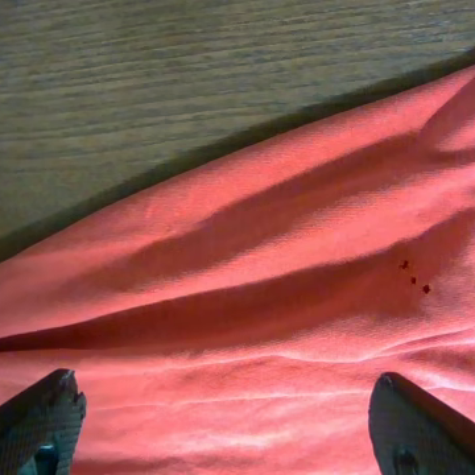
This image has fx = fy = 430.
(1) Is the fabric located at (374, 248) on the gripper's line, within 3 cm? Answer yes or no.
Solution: no
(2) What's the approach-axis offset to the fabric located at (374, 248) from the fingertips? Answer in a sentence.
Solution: Along where the gripper points, the separation between its tips and the fabric located at (374, 248) is 9.4 cm.
